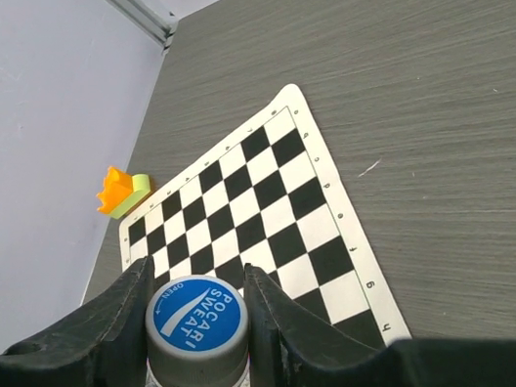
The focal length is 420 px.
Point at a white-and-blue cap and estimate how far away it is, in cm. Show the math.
Pixel: (197, 313)
Opposite edges: (148, 338), (247, 338)
Apparent span = 247 - 148 = 99 px
Actual span ~ 2.8 cm
Distance = focal length * actual span / apparent span = 420 * 2.8 / 99 = 11.9 cm
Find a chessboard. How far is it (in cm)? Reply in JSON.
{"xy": [255, 208], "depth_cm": 47.3}
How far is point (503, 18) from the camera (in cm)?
35.3
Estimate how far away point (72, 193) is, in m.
0.726
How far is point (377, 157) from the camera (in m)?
0.390
